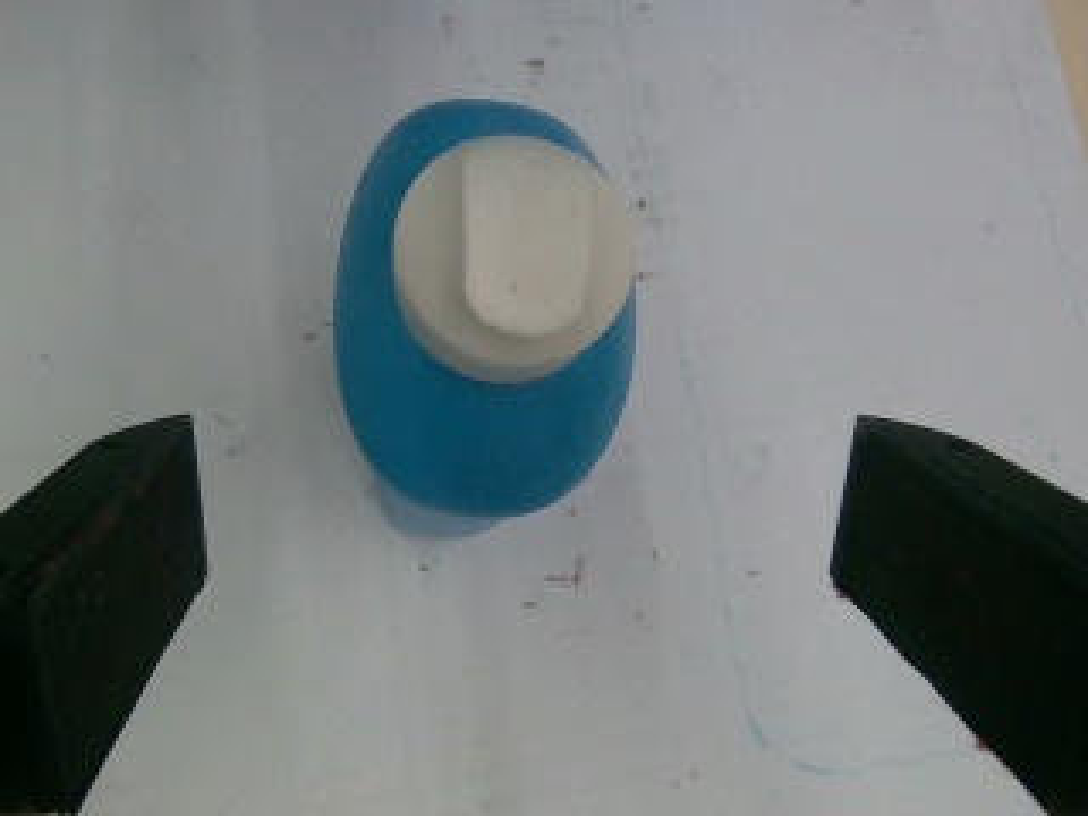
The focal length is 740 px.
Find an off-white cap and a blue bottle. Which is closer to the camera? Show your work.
Off-white cap: pixel (515, 226), depth ≈ 8.8 cm
Blue bottle: pixel (481, 436), depth ≈ 11.4 cm
Comparison: 8.8 < 11.4
Answer: off-white cap
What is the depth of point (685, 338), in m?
0.298
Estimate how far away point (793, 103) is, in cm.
32.2
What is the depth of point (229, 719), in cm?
26.0
